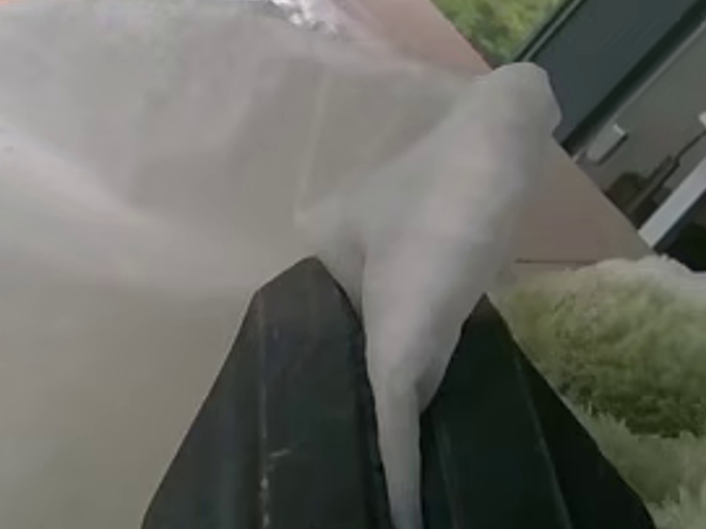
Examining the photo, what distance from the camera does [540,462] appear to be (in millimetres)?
66

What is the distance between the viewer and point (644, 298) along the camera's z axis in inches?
4.12

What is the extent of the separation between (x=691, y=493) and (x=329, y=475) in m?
0.038

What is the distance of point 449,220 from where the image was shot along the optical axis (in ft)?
0.274

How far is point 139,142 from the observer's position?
11.9 cm

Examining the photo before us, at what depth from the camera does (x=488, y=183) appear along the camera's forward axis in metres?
0.090

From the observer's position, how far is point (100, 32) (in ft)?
0.406

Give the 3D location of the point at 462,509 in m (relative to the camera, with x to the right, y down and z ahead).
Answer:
(0.007, 0.015, 0.065)

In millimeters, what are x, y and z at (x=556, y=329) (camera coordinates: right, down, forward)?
(20, 6, 104)

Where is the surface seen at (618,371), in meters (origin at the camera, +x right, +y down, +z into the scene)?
(0.025, 0.010, 0.100)

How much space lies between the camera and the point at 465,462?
6.6 cm

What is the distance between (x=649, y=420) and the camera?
9.9 centimetres

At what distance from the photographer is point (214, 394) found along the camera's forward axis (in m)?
0.073
